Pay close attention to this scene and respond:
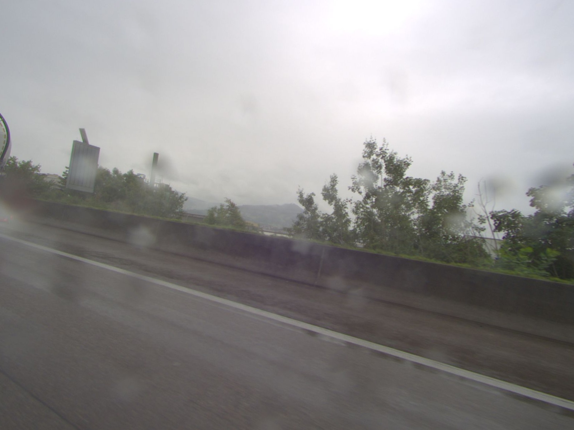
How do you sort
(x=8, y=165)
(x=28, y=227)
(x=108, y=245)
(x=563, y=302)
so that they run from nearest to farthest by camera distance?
(x=563, y=302)
(x=8, y=165)
(x=28, y=227)
(x=108, y=245)

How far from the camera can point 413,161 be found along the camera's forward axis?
604 inches

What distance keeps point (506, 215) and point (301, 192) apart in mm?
9954

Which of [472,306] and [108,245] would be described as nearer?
[472,306]

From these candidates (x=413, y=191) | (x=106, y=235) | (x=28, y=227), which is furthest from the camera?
(x=413, y=191)

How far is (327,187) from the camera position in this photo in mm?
17385

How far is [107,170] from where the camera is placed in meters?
32.7

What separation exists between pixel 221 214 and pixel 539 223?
17212mm

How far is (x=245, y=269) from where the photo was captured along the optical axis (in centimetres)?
1092

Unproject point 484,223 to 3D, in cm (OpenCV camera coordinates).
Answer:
(725, 29, 1302)

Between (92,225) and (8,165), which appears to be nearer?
(8,165)

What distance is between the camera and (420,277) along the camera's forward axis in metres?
8.59

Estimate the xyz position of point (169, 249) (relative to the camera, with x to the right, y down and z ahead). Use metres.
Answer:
(-4.29, 1.21, 12.83)

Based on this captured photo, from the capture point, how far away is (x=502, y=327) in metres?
7.42

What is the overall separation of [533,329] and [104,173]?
3222 cm

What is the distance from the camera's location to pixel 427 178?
18639 millimetres

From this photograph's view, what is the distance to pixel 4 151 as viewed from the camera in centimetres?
919

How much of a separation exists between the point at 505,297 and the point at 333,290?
12.8 ft

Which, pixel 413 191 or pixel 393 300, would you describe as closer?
pixel 393 300

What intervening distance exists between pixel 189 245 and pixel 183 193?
12548mm

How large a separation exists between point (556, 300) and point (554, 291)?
0.18 meters

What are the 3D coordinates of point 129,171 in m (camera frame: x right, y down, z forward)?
(-14.25, -3.81, 32.06)

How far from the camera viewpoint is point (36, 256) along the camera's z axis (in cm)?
830
